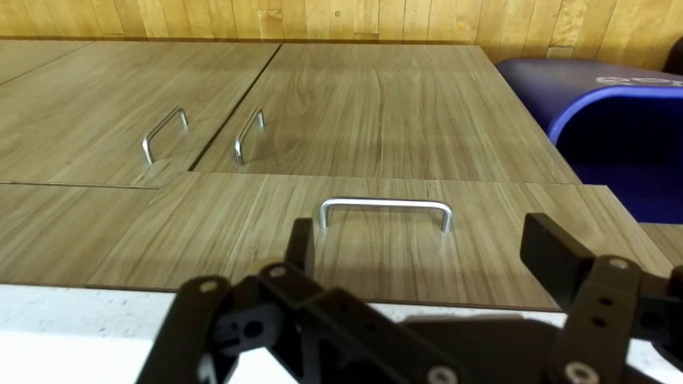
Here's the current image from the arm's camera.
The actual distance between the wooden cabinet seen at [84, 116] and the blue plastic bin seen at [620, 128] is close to 82.5 cm.
